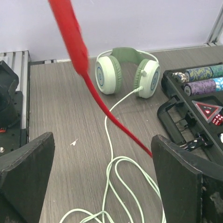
the red triangle token seen at (207, 110) along-axis offset from the fingertips = 22.4 cm.
required lateral move for the red triangle token seen at (207, 110) = Right.
